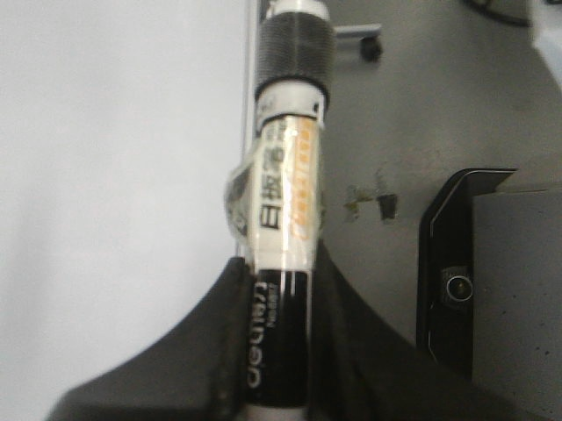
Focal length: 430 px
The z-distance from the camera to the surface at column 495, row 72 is 42in.
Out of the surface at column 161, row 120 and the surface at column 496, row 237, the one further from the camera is the surface at column 496, row 237.
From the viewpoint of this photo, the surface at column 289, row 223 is 4in away.
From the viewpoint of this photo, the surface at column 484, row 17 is 43in away.
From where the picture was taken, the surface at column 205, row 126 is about 17in away.
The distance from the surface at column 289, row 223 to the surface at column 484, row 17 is 47in.
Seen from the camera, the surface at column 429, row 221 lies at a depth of 38in.
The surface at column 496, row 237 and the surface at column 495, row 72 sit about 20in from each other.
